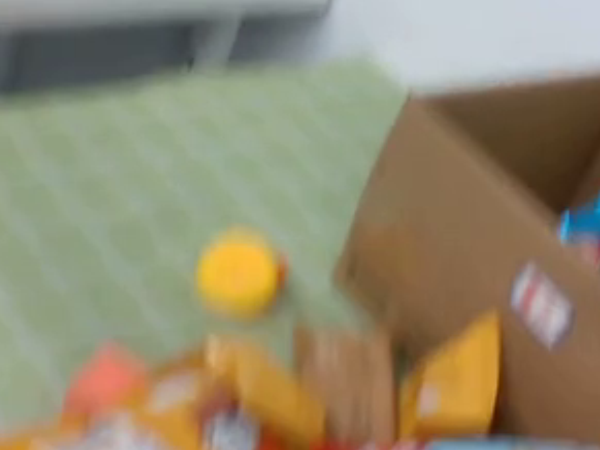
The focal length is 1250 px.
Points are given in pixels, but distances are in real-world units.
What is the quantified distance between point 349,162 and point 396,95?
10.6 cm

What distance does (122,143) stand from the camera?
820 millimetres

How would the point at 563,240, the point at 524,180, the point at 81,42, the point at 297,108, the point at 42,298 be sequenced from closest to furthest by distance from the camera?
the point at 563,240, the point at 42,298, the point at 524,180, the point at 297,108, the point at 81,42

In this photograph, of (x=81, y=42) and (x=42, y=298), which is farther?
(x=81, y=42)

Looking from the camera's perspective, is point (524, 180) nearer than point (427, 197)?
No

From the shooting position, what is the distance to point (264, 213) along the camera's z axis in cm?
80.1

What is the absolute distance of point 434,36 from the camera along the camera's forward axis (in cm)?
97.9

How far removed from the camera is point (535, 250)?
644mm

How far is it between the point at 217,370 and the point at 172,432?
0.212 ft

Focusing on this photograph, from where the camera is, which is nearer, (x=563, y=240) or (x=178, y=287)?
(x=563, y=240)

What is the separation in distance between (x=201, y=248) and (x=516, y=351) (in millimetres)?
202

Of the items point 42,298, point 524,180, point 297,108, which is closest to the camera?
point 42,298

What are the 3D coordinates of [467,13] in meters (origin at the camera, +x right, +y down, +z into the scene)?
(0.125, -0.159, 0.948)

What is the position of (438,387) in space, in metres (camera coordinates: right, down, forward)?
(0.072, 0.084, 0.655)

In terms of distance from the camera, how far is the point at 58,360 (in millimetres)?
661

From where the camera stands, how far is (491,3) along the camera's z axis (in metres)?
0.926

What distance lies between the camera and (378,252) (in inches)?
29.34

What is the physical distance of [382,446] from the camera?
637 mm

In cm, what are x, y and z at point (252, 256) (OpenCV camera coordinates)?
(-2.7, 1.9, 72.2)

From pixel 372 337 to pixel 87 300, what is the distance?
0.161 m

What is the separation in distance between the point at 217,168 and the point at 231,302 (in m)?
0.131

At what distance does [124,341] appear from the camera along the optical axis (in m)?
0.683

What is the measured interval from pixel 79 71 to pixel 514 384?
0.652 m
